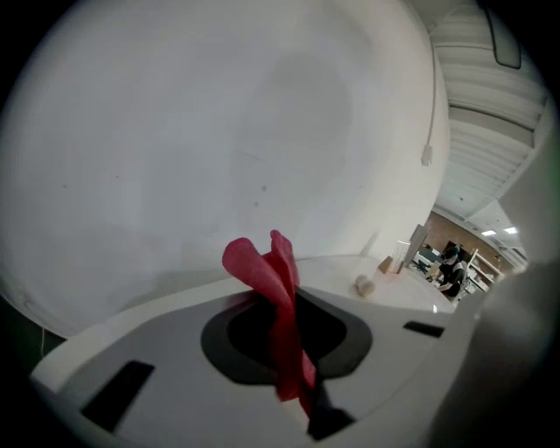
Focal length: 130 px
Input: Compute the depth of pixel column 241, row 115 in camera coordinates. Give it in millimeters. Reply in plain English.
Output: The camera sees pixel column 241, row 115 at a depth of 125mm.
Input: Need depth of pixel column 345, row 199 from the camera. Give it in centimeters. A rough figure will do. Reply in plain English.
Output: The depth of pixel column 345, row 199 is 28cm.
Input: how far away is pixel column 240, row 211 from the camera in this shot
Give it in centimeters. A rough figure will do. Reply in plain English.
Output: Pixel column 240, row 211 is at a depth of 18cm.
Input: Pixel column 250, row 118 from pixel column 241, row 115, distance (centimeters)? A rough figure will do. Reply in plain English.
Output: Taking depth into account, pixel column 250, row 118 and pixel column 241, row 115 are 1cm apart.
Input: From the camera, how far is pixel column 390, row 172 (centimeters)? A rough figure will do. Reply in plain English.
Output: Measured from the camera, pixel column 390, row 172 is 32cm away.
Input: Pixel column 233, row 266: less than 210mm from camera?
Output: Yes
